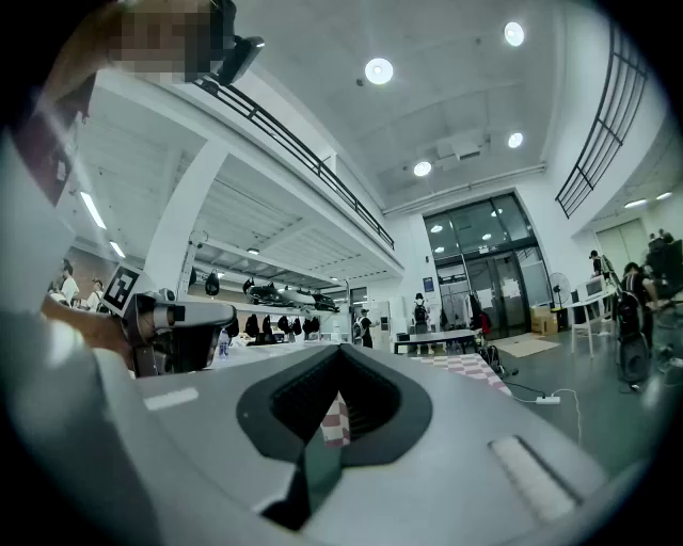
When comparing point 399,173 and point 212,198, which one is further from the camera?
point 399,173

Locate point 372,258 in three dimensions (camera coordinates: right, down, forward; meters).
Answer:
(0.708, -0.191, 3.649)

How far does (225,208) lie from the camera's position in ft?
6.918

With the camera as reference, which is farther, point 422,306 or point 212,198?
point 422,306

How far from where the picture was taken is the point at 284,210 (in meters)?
2.345

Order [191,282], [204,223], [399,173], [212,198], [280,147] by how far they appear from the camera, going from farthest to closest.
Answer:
[399,173]
[204,223]
[212,198]
[280,147]
[191,282]

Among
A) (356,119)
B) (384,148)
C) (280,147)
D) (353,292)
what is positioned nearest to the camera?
(280,147)

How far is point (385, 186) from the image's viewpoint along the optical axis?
18.505 ft

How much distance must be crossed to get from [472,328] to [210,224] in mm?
6489

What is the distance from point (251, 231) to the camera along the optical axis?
276.0 cm

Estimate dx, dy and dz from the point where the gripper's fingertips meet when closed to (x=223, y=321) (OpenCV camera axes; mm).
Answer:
(-146, 18, 69)

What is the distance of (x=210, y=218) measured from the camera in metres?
2.218

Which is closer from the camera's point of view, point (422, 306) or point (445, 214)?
point (422, 306)

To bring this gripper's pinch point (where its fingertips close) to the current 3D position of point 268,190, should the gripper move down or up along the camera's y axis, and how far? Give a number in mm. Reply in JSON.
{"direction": "up", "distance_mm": 933}

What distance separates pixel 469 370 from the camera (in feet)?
1.990

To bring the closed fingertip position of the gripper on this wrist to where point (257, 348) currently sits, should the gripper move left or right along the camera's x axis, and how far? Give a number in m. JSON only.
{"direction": "left", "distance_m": 0.899}

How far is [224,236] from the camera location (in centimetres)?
276.1

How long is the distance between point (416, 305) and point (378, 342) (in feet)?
5.503

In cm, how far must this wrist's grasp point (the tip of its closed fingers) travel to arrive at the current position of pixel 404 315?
519.9

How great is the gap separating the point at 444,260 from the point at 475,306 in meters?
1.747

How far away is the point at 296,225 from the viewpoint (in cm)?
254.7

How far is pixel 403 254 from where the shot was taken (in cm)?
541.2

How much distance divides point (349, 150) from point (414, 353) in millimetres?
5788

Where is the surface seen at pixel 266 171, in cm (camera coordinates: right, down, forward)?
(-78.7, -99.7, 144.8)

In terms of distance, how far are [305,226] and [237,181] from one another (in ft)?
3.733

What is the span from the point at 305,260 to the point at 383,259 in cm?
199.6

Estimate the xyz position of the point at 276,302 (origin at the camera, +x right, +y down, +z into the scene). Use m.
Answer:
(-0.614, 0.335, 1.447)
